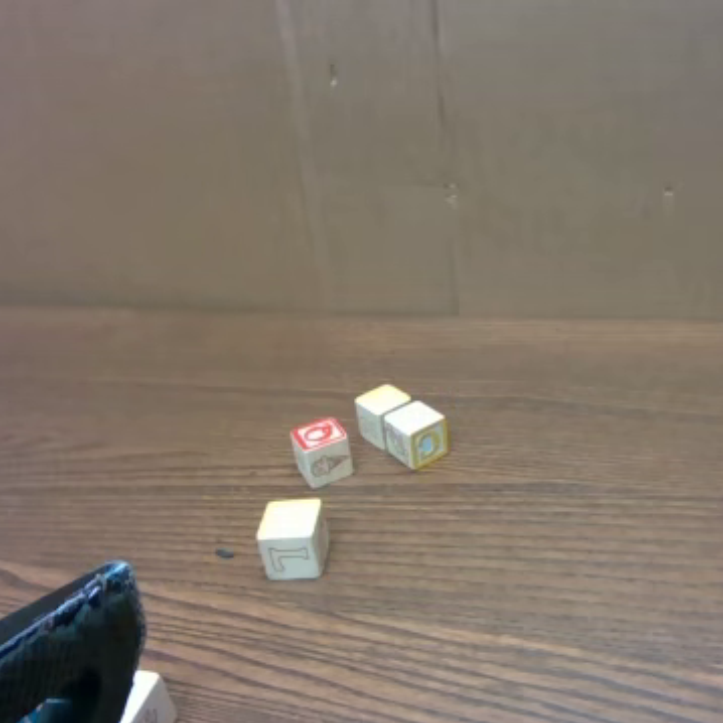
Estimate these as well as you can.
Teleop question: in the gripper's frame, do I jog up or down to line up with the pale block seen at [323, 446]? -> Down
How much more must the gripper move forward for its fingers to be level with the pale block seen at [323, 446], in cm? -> About 28.3 centimeters
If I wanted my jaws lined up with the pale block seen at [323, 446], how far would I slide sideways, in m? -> 0.085 meters left
